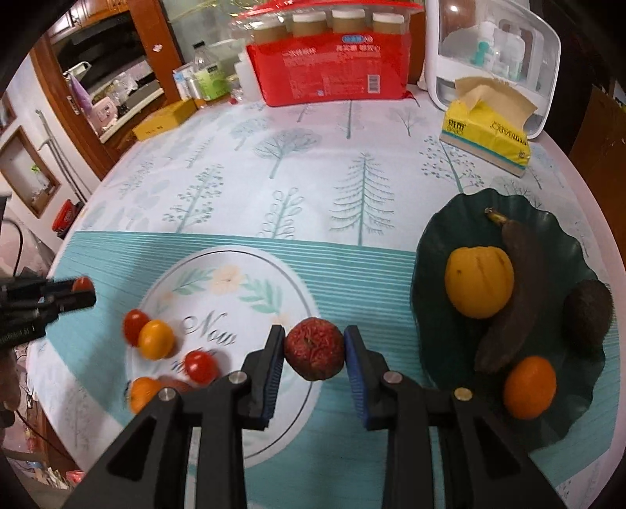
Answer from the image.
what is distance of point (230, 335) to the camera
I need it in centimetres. 18.0
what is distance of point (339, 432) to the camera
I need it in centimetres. 13.4
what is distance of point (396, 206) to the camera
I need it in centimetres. 22.1
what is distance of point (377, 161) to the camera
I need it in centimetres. 25.9
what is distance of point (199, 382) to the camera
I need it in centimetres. 15.0
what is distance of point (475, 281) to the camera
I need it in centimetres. 12.4
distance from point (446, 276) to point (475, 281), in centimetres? 2.7
